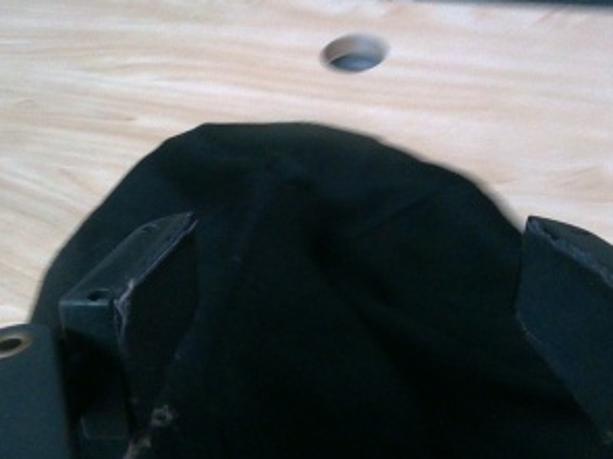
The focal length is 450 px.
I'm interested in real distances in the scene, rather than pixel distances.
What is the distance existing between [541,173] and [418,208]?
0.238ft

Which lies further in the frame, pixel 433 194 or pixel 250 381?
pixel 433 194

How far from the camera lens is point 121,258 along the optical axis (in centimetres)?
8.0

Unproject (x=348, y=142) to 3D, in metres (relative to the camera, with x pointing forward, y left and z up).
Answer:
(0.281, -0.026, 0.054)

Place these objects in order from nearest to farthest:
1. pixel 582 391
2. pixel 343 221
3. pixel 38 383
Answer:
1. pixel 38 383
2. pixel 582 391
3. pixel 343 221

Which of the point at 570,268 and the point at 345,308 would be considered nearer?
the point at 570,268

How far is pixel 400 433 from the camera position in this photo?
18.9cm

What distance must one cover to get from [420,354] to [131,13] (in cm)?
40.7

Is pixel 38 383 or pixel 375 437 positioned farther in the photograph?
pixel 375 437

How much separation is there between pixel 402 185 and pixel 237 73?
0.17 m

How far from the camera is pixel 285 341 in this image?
0.691 ft

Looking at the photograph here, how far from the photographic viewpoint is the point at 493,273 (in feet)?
0.73

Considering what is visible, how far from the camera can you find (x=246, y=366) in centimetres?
20.6

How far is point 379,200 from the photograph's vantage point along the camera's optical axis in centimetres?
25.1

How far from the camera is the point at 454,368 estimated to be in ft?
0.65

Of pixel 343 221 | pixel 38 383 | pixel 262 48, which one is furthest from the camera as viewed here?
pixel 262 48

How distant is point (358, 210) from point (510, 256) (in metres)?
0.08

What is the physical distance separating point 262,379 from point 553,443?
12.3 centimetres

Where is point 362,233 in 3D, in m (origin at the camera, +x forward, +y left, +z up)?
(0.242, -0.030, -0.002)

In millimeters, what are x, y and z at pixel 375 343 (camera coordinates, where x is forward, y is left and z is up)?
(209, -32, -53)

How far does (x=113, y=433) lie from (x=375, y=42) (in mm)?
337

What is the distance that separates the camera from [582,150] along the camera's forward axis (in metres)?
0.25

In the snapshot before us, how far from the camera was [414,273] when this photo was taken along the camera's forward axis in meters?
0.23
